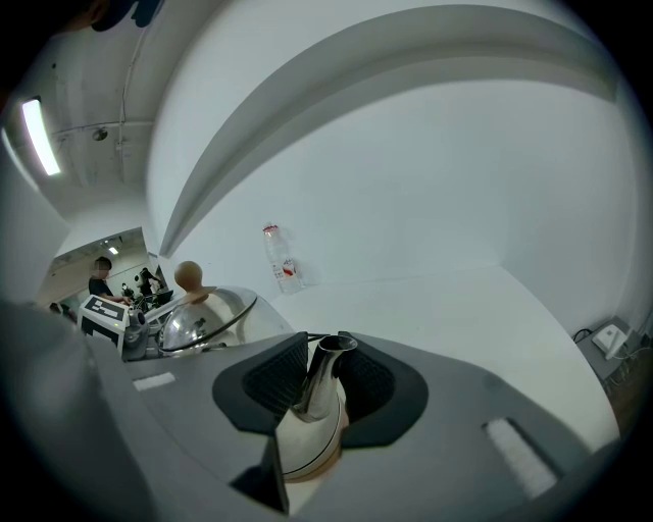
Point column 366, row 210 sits 0.439 m from the camera.
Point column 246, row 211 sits 0.667 m from the camera.
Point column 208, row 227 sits 0.889 m from the camera.
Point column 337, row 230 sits 0.505 m from the camera.
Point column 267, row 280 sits 0.765 m from the camera.
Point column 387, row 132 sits 0.334 m from the camera.
